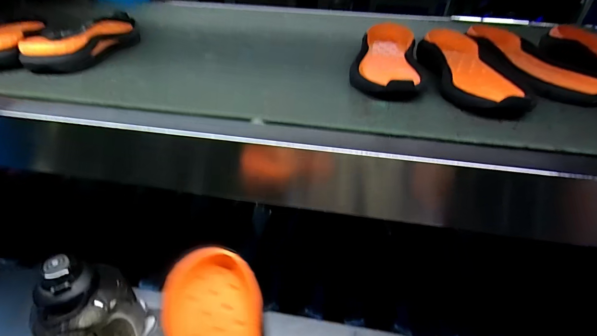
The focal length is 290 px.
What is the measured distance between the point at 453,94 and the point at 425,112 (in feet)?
0.18

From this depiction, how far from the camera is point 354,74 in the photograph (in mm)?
466

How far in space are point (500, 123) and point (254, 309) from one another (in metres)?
0.38

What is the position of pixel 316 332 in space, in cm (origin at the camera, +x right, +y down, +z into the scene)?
(3.5, 31.4, 56.4)

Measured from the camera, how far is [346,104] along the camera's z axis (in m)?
0.43

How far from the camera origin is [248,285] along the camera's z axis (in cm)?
31.9

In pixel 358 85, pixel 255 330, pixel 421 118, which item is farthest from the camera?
pixel 358 85

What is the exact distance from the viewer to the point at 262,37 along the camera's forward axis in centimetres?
68.5

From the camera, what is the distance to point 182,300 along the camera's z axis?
0.995 feet

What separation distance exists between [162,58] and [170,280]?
413 millimetres

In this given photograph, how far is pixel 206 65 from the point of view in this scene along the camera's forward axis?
21.08 inches

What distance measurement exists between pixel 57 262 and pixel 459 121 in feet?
1.92

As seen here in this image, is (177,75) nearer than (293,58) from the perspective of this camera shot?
Yes

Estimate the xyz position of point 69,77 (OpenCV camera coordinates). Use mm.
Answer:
(-365, -144, 470)

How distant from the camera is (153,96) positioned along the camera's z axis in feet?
1.42

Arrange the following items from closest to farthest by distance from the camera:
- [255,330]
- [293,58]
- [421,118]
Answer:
[255,330]
[421,118]
[293,58]

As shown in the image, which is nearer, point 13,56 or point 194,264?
point 194,264

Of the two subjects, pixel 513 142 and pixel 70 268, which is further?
pixel 70 268

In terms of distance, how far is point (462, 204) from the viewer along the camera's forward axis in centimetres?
63.8

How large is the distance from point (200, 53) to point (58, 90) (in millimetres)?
246

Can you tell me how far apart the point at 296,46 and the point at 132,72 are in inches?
12.98

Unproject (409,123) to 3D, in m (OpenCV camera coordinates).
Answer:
(0.144, -0.057, 0.382)

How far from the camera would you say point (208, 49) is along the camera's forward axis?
1.976ft
